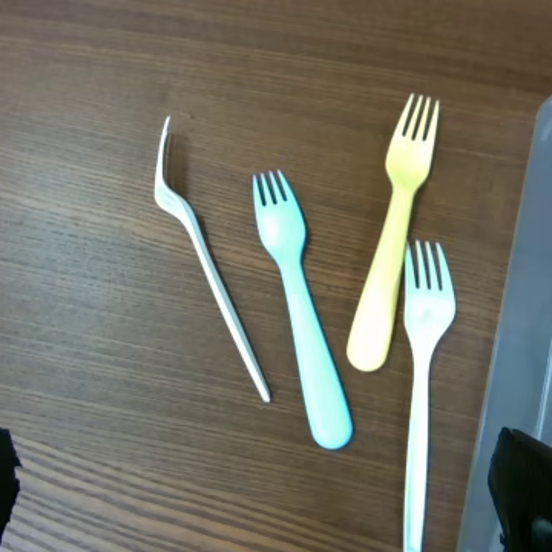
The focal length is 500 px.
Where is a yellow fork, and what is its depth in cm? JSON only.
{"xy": [413, 143], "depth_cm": 28.7}
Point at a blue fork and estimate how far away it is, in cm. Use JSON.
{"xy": [276, 206], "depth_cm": 27.6}
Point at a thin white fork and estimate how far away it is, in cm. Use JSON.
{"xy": [430, 296], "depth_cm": 26.5}
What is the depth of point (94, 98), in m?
0.301
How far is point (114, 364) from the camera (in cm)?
27.4
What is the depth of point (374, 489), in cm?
26.2
